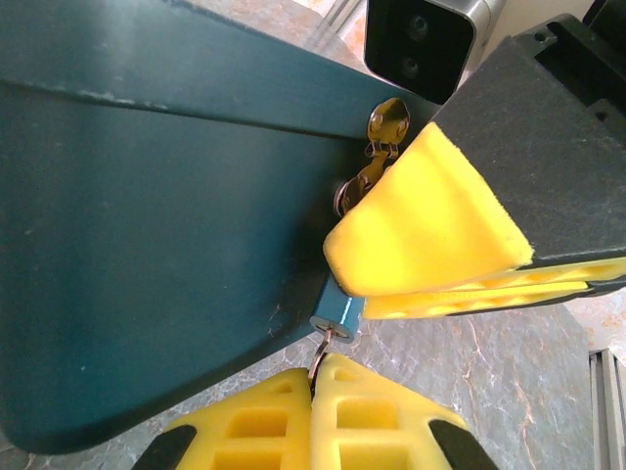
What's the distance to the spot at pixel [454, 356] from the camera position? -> ~0.300 meters
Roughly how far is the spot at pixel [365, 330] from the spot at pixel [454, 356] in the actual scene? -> ~0.097 meters
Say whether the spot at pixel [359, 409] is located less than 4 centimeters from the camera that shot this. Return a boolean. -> false
